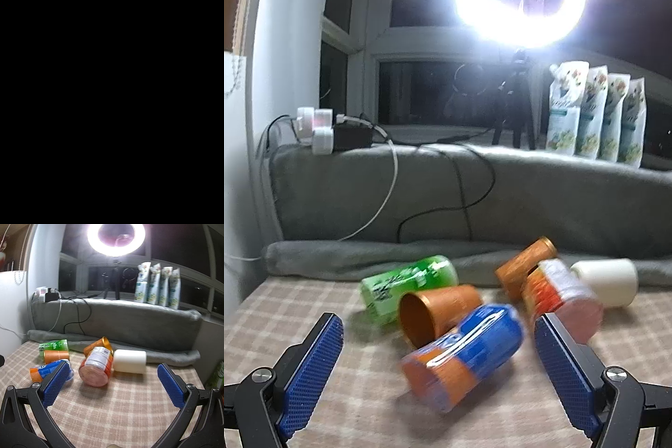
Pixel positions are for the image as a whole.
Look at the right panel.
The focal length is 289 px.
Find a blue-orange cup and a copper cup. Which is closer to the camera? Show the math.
Blue-orange cup: pixel (462, 362), depth: about 22.9 cm
Copper cup: pixel (436, 312), depth: about 28.6 cm
Comparison: 22.9 < 28.6
Closer: blue-orange cup
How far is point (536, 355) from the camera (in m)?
0.306
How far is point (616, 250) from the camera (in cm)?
46.3
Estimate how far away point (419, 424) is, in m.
0.221
